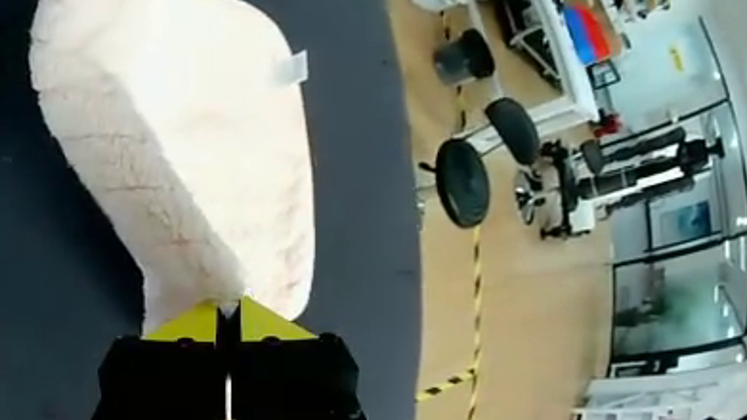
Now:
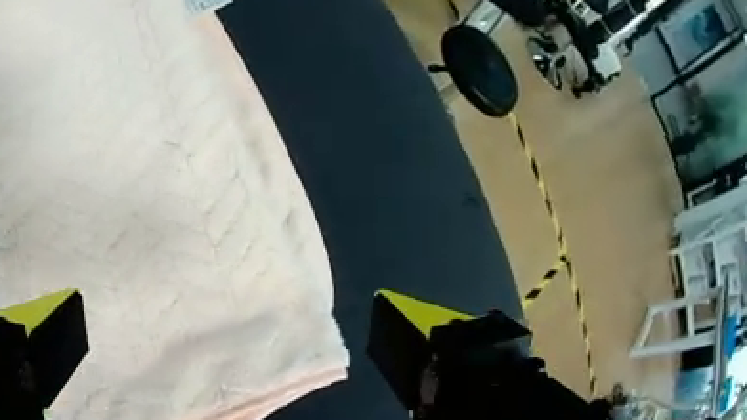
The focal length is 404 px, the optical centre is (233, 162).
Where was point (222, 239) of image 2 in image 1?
[259, 241]
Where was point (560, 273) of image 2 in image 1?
[464, 384]
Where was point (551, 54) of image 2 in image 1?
[534, 192]
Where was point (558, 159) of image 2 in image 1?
[503, 285]
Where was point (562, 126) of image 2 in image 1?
[518, 258]
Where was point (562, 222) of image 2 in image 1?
[483, 340]
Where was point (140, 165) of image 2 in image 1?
[228, 177]
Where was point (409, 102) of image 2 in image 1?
[396, 197]
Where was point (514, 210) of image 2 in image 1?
[444, 312]
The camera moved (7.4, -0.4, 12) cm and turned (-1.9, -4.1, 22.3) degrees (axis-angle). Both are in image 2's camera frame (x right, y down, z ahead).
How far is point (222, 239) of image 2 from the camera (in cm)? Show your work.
Match in image 1: (259, 241)
Lens distortion: small
With the camera's turn undone = (259, 241) rotated by (1.9, 4.1, -22.3) degrees = (313, 207)
Disparity in x = 313 - 222 = 91 px
Pixels from centre = 313 - 233 = 80 px
Depth = (focal length · move right - pixels from centre · move ahead) / disparity = (404 · 7.4 - 80 · 12) / 91 = (2989.6 - 960) / 91 = 2029.6 / 91 = 22.3 cm
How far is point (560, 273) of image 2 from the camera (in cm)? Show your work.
Match in image 1: (464, 384)
Lens distortion: too large to triangulate
Estimated depth ≈ 121.6 cm
